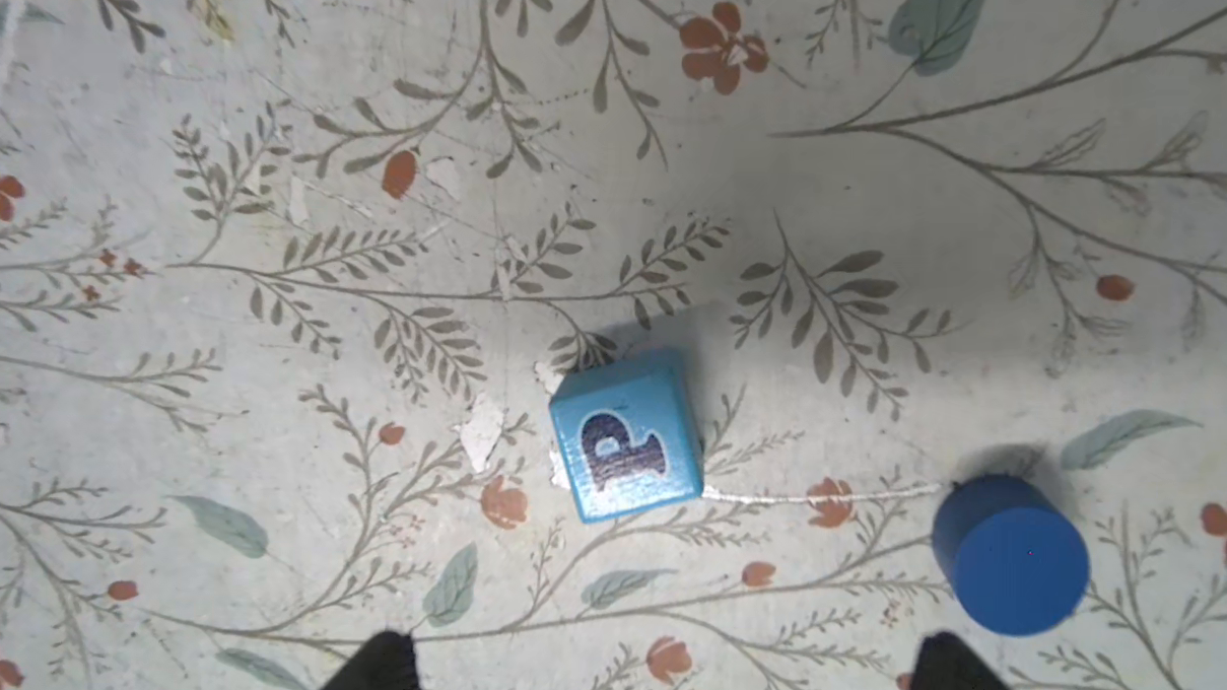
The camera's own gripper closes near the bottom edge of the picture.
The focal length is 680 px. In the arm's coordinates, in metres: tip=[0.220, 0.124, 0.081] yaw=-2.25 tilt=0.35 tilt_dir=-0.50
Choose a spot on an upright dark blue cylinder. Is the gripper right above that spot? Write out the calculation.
Upright dark blue cylinder: pixel (1012, 557)
Spot straight below the gripper: (675, 494)
Error right in the image ≈ 0.075 m
Error up in the image ≈ -0.015 m
Image right, in the arm's axes = (cos(yaw), sin(yaw)) = (cos(-2.25), sin(-2.25)) = (-0.628, -0.778)
Image up, in the arm's axes = (-sin(yaw), cos(yaw)) = (0.778, -0.628)
Move = error right × image right + error up × image up = 0.075 × (-0.628, -0.778) + (-0.015) × (0.778, -0.628) = (-0.059, -0.049) m
Goal = tip + move = (0.220, 0.124) + (-0.059, -0.049) = (0.161, 0.075) m
Distance to move = √((-0.059)² + (-0.049)²) = 0.077 m
Lined up (within 0.02 m)? 0.077 ≥ 0.02, so no
